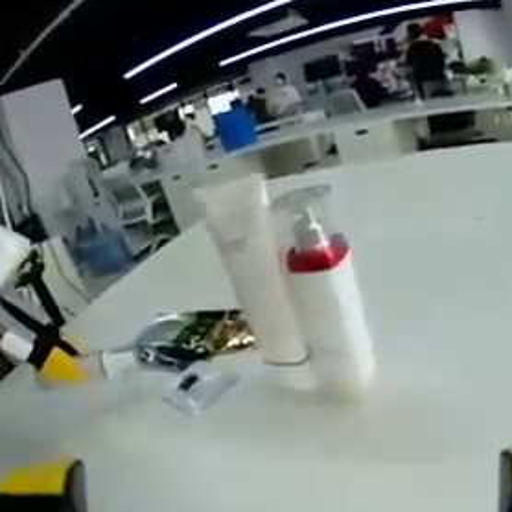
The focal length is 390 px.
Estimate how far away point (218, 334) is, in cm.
45.0
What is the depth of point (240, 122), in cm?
285.0
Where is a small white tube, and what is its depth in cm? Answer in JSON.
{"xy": [234, 203], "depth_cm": 26.4}
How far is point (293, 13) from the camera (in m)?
4.651
